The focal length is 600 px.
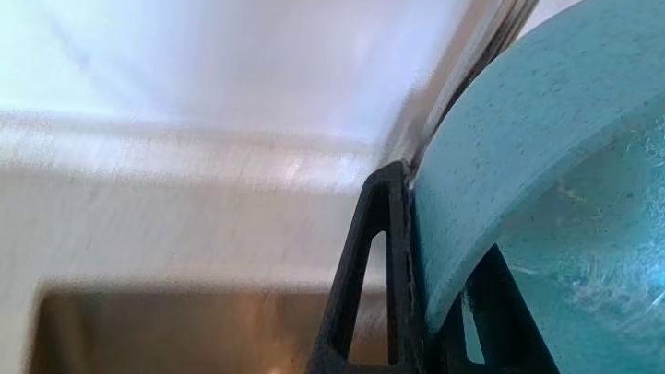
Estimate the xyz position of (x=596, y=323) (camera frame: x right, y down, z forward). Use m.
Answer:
(0.070, 0.036, 0.154)

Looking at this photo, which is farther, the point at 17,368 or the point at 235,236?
the point at 235,236

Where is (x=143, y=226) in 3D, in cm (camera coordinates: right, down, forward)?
(-13.7, 2.9, 43.7)

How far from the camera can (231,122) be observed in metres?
0.463

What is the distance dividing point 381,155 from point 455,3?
5.64 inches

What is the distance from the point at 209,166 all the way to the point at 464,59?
21.2 centimetres

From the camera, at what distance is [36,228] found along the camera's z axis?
0.411m

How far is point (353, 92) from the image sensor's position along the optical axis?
0.457m

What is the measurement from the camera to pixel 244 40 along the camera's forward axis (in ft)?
1.360

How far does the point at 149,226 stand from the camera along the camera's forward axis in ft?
1.437

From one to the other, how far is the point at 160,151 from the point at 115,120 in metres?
0.041

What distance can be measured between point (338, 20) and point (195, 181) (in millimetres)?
170

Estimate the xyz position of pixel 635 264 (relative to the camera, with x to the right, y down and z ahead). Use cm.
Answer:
(8.0, 2.0, 15.3)

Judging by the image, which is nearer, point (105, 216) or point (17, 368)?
point (17, 368)

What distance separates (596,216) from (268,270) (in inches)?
12.48

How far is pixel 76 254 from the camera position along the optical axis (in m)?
0.407

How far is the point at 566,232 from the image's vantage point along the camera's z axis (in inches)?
6.03

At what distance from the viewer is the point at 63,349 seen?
392 millimetres

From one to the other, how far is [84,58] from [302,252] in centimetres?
20.5

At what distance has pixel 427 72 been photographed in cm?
45.1
